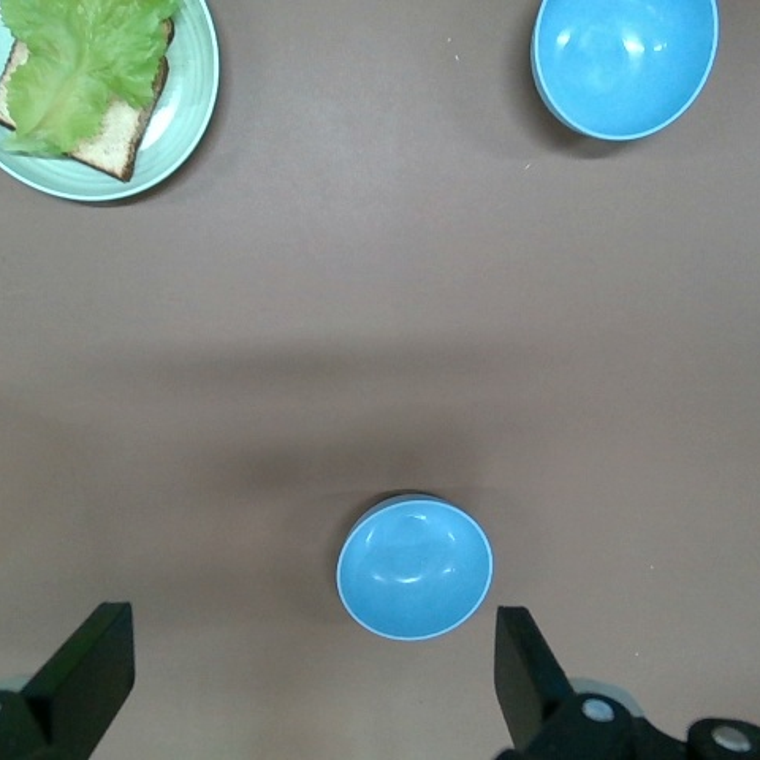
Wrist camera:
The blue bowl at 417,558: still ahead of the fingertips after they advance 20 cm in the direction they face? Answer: yes
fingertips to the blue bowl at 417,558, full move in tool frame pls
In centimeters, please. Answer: right: 6.6 cm, then down: 13.0 cm, then forward: 39.1 cm
